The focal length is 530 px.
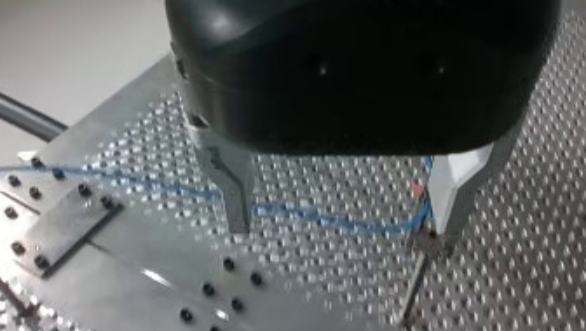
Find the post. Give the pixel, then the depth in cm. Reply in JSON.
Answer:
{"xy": [415, 286], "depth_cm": 40.6}

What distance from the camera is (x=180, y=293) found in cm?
45.9

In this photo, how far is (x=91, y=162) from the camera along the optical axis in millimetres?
563

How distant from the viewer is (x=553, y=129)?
1.971ft

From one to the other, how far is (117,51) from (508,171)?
155.3 centimetres

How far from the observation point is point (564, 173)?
555 millimetres

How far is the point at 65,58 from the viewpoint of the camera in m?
1.795

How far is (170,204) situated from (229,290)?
0.382 feet

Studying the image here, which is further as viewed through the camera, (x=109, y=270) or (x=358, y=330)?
(x=109, y=270)

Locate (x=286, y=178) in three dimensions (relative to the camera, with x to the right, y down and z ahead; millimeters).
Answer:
(-6, 14, 549)

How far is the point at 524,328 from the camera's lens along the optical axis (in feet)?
1.431

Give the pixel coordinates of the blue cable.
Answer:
(313,216)

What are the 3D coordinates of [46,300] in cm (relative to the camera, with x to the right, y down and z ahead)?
(-21.1, 11.6, 45.4)

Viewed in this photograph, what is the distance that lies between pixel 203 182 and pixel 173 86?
161mm

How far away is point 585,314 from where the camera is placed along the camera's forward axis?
44.5 centimetres

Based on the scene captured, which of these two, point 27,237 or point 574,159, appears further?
point 574,159

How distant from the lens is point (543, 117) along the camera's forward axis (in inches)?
24.19

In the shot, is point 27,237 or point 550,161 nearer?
point 27,237

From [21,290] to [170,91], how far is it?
0.281 m
